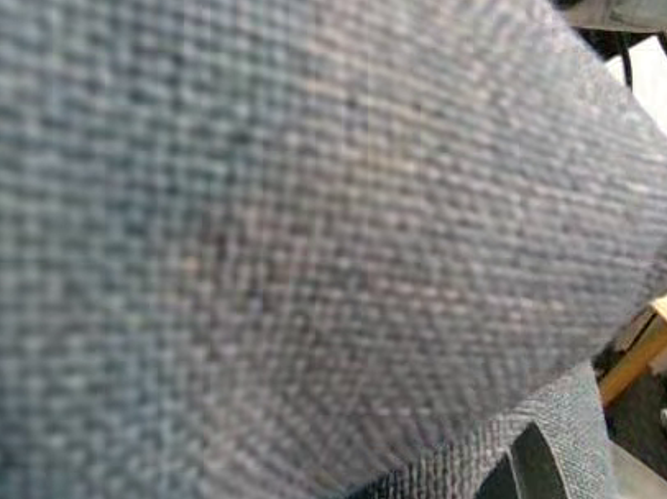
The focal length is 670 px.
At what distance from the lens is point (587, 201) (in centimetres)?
5.8

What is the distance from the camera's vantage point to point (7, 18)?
0.05m

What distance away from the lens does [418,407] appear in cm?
5.7

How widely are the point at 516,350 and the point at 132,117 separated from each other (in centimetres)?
3.7

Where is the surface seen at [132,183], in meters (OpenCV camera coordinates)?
(-0.015, -0.005, 0.050)

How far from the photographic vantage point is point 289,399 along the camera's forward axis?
56mm

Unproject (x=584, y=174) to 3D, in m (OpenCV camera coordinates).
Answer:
(0.021, -0.006, 0.058)

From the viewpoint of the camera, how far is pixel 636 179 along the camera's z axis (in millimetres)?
60

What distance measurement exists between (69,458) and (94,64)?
0.097 ft

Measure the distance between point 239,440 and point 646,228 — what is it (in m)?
0.04

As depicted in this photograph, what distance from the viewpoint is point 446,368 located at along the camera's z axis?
0.06m

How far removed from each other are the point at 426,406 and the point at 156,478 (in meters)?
0.02

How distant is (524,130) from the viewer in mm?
56

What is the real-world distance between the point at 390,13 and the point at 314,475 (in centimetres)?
3.9

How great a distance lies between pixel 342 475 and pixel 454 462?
0.01m

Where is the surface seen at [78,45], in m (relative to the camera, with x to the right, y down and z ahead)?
(-0.018, -0.015, 0.048)

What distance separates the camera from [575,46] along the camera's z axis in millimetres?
61

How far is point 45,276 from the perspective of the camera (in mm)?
48
